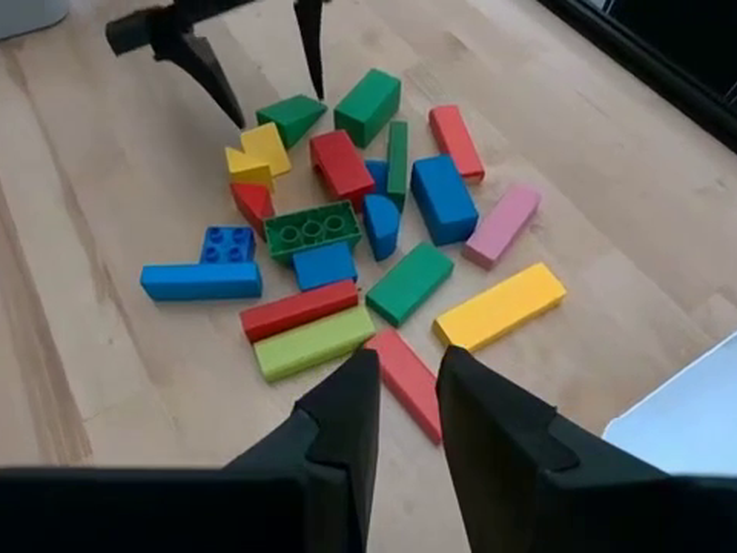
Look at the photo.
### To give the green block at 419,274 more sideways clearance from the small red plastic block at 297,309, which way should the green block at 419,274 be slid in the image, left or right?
right

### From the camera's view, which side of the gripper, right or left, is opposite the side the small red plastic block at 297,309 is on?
right

